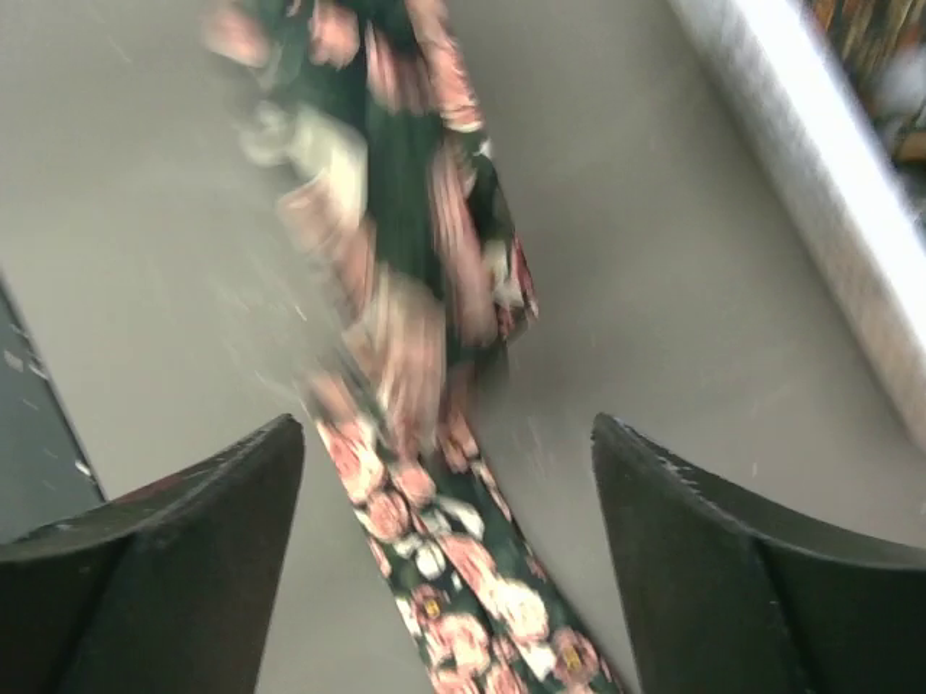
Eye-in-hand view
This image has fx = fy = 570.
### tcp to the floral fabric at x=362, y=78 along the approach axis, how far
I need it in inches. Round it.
3 in

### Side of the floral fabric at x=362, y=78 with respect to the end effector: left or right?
left

